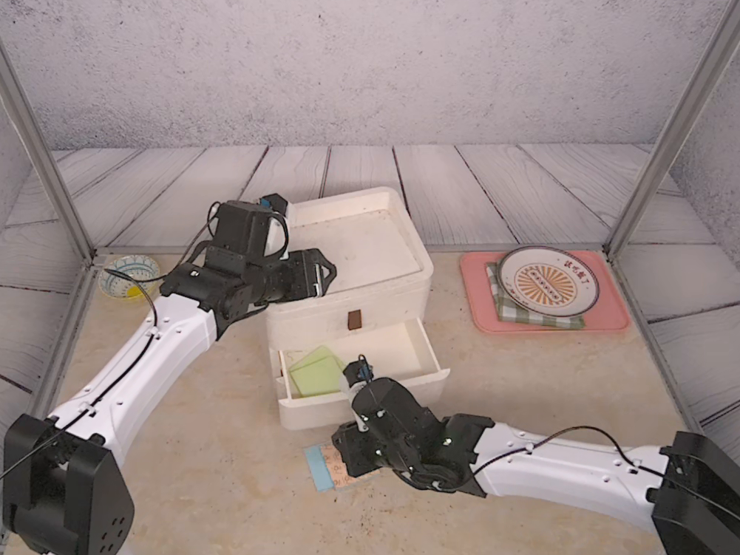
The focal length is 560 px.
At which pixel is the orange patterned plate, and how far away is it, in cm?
(552, 281), 116.0 cm
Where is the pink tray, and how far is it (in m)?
(609, 312), 1.112 m
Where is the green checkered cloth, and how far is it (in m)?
(507, 310), 1.104 m
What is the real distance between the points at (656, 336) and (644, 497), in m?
0.80
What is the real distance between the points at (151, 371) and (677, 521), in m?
0.45
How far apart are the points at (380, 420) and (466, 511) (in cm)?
34.7
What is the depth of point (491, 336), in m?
1.08
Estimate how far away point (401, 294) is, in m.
0.85
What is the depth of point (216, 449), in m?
0.94
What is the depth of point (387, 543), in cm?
83.7
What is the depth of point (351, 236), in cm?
93.5
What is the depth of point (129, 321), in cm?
112.1
